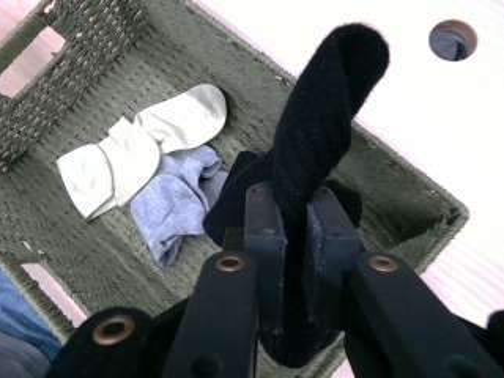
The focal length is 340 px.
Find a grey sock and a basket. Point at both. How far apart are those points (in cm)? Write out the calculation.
Grey sock: pixel (172, 203), depth ≈ 34.2 cm
Basket: pixel (147, 48), depth ≈ 40.4 cm
Difference in the image plane ≈ 18.8 cm
Depth difference = 40.4 - 34.2 = 6.2 cm
Total distance = sqrt(difference in the image plane^2 + depth difference^2) = sqrt(18.8^2 + 6.2^2) = 19.8 cm
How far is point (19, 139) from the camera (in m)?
0.377
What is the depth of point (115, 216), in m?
0.376
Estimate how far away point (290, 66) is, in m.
0.383
